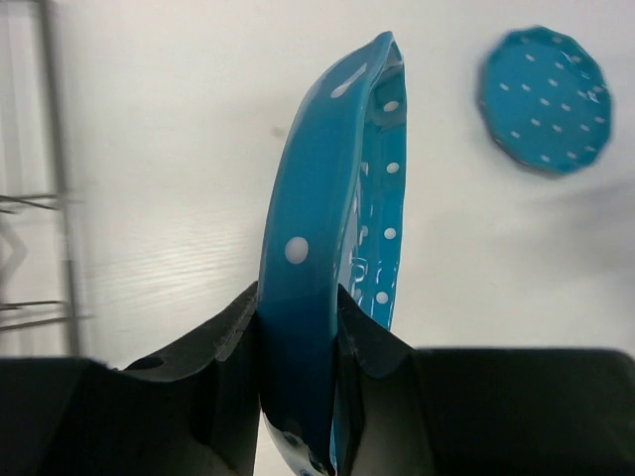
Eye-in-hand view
So how far is the spot at pixel <147, 348> from the spot at pixel <28, 82>? Measure in cm.

27.6 cm

As seen in the photo, which lies farther from the camera: the spot at pixel <580, 353> or the spot at pixel <343, 170>?

the spot at pixel <343, 170>

Distance of the spot at pixel <147, 348> from the lens? Measure in cm.

35.9 cm

What is the distance between the camera and the spot at pixel <466, 336>? Measure in cm.

43.7 cm

